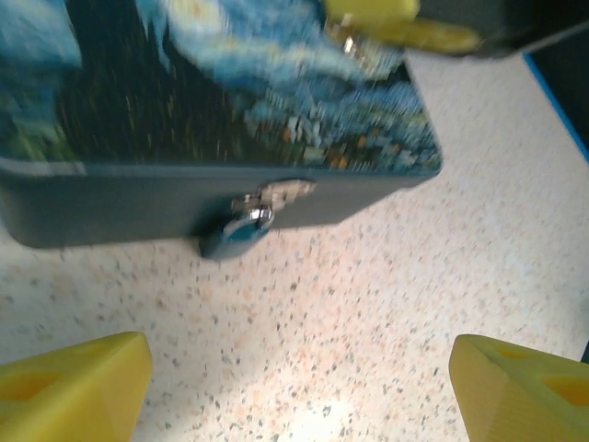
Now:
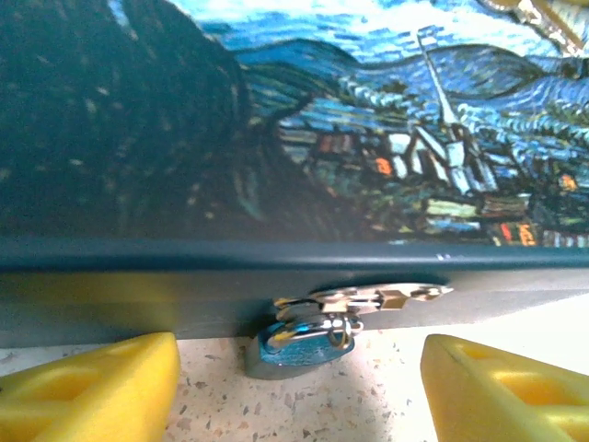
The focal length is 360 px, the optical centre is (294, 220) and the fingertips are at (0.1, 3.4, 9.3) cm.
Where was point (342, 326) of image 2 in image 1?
[264, 216]
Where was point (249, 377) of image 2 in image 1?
[205, 260]
